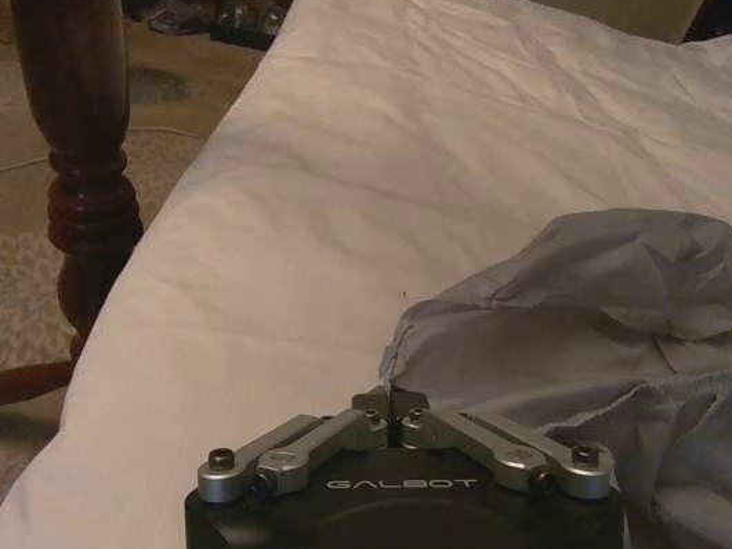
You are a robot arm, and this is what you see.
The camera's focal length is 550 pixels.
How far away does pixel (165, 162) sit from the point where this was shot? 65.5in
is the camera less than 20in away from pixel (456, 93) No
Length of the straight line joining pixel (50, 97) and pixel (456, 93)? 18.1in
Estimate the camera's range to pixel (91, 50). 20.2in
